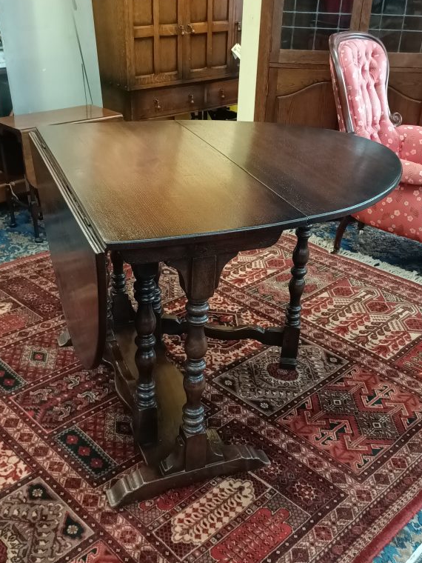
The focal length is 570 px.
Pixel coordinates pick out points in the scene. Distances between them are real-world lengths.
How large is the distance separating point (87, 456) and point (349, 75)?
2273mm

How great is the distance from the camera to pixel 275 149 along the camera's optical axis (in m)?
1.85

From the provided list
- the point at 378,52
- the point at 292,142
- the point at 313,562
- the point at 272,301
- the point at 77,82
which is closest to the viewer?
the point at 313,562

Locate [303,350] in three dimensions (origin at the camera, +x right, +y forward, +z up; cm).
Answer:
(37, 227, -28)

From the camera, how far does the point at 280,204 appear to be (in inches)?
54.5

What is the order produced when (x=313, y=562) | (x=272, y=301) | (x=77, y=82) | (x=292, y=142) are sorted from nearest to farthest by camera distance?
1. (x=313, y=562)
2. (x=292, y=142)
3. (x=272, y=301)
4. (x=77, y=82)

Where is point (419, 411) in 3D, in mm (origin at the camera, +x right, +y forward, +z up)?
(723, 1956, -451)

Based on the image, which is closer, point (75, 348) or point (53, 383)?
point (75, 348)

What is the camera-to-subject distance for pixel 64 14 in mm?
3537

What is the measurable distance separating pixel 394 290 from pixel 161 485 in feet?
5.40

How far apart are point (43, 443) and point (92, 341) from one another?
0.56 metres

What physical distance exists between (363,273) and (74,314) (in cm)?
175

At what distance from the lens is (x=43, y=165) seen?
176 cm

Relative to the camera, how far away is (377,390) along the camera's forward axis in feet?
6.74

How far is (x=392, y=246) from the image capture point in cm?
325

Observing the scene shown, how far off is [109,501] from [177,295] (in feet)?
3.96

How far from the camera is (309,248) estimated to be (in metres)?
3.17

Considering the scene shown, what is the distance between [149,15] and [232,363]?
258 centimetres

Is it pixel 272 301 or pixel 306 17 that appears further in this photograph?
pixel 306 17

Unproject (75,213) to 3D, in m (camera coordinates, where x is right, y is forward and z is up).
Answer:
(-0.32, 1.33, 0.16)

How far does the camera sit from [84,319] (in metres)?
1.46

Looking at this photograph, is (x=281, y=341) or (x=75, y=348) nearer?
(x=75, y=348)

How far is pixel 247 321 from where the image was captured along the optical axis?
246cm
